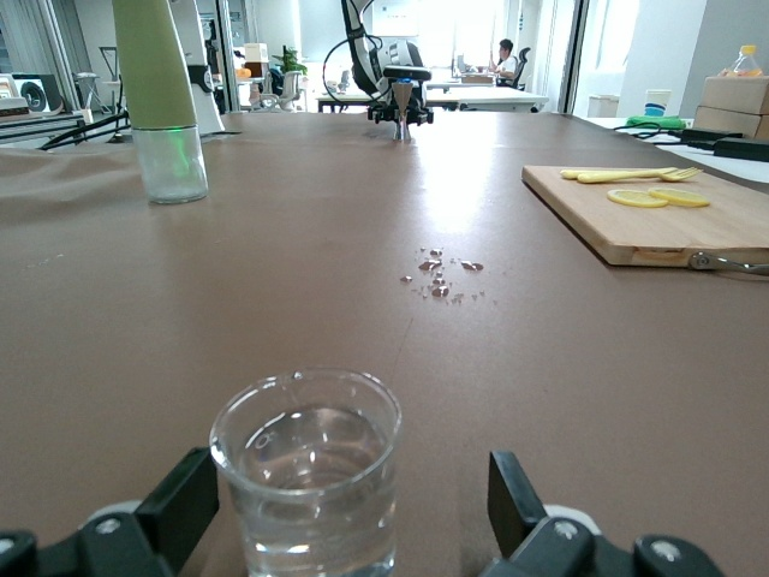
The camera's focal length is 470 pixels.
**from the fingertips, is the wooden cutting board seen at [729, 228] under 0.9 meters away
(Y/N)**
Y

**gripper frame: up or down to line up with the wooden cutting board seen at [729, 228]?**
up

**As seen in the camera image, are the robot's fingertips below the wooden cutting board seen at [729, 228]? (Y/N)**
Y

